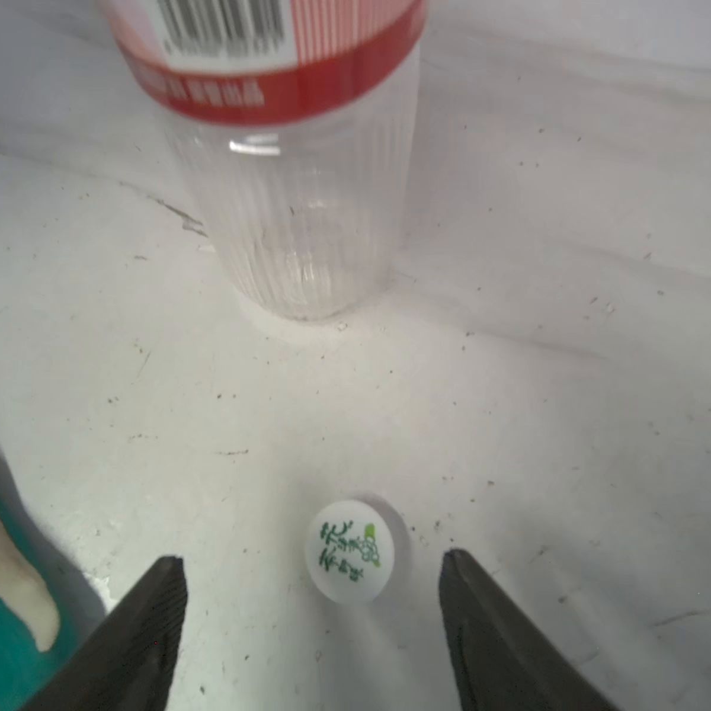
**Question:** Jaw opening for the loose cap? If something is missing from the image, reply absent.
**Answer:** About 30 mm

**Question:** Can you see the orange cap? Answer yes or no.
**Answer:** No

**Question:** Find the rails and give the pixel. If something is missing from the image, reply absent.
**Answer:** absent

